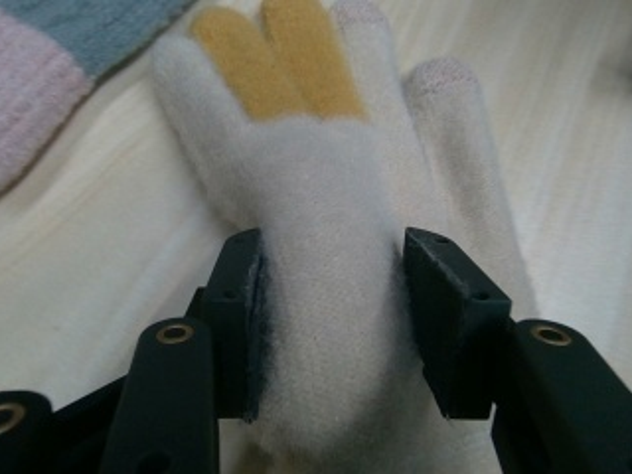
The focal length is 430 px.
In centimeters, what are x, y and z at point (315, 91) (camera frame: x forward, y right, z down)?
(12.6, 0.0, -4.3)

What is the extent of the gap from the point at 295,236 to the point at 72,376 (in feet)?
0.226

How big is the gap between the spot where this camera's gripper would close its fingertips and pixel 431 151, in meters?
0.048

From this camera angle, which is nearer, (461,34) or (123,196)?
(123,196)

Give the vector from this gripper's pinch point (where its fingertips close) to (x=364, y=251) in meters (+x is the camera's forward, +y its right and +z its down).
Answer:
(-0.020, 0.006, -0.004)

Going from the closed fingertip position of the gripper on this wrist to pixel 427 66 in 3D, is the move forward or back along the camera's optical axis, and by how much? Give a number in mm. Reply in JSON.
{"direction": "forward", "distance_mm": 31}

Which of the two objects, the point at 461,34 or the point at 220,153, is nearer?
the point at 220,153

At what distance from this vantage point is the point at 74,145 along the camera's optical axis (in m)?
0.130

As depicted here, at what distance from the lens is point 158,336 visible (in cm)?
6.6

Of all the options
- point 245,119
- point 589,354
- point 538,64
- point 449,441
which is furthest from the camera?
point 538,64

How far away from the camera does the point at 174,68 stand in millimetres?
124

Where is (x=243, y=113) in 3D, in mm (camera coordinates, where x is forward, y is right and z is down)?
(114, -19, -33)

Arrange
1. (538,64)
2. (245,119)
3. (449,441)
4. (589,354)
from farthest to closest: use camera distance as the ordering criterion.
(538,64), (245,119), (449,441), (589,354)

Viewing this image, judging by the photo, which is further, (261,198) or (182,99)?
(182,99)

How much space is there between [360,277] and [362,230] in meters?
0.012

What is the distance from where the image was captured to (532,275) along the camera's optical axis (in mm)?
130

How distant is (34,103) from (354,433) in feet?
0.403

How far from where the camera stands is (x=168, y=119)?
13.7 centimetres

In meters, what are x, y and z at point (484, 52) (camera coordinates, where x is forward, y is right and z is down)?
(0.164, 0.064, -0.070)

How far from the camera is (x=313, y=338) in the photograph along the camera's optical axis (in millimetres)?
83

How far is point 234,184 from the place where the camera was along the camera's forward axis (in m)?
0.103

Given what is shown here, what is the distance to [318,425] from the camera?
0.079 m

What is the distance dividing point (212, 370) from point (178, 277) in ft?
0.210

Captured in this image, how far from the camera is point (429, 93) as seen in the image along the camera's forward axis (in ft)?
0.450

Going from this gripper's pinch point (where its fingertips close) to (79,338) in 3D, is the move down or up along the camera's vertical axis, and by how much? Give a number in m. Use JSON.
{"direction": "down", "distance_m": 0.019}

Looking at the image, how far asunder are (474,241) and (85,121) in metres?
0.123

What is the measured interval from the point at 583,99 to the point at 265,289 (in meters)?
0.143
